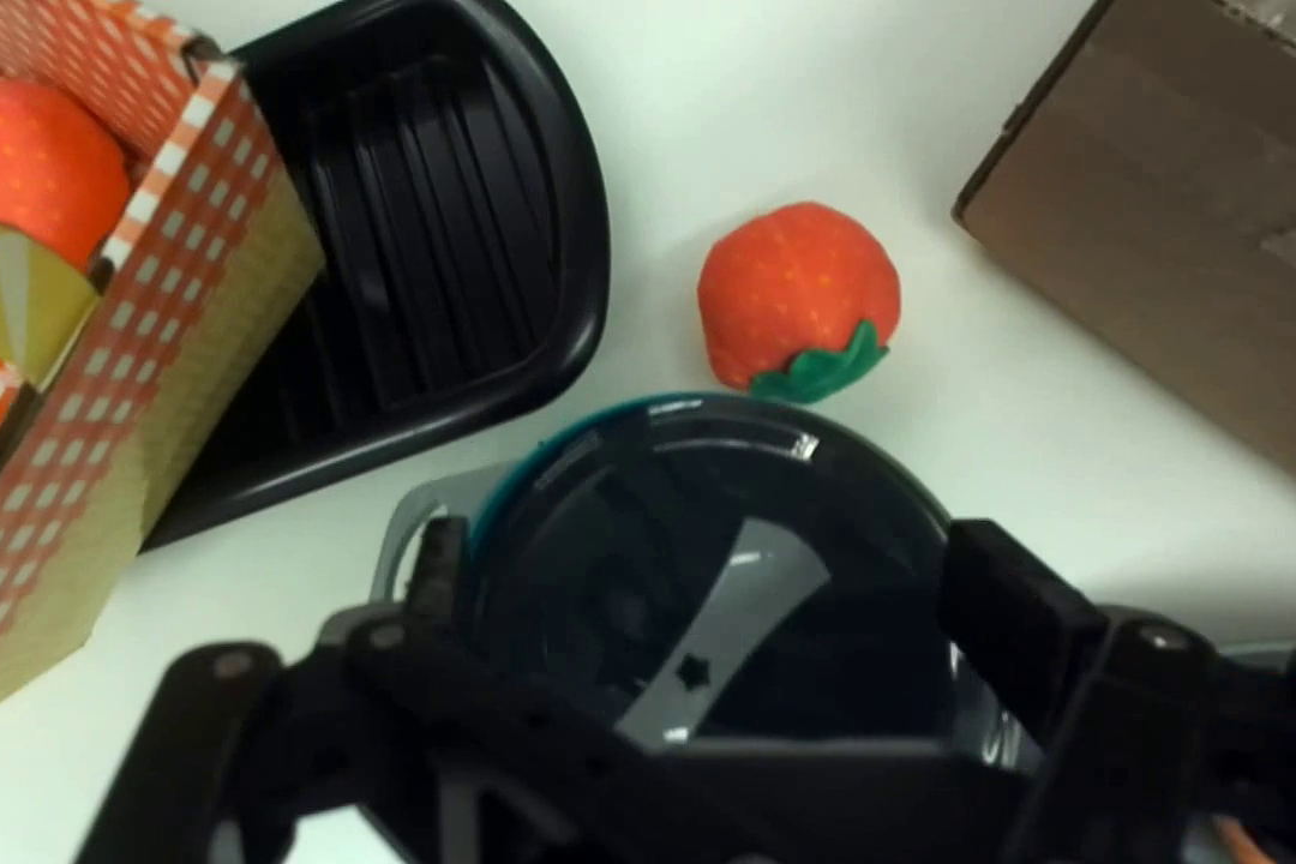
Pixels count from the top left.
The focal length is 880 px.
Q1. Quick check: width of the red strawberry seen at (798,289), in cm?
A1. roughly 5.5 cm

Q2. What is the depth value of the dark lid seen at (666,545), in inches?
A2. roughly 7.1 in

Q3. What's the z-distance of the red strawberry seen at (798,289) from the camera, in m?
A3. roughly 0.230 m

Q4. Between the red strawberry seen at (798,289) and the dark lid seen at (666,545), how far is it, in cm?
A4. roughly 9.0 cm

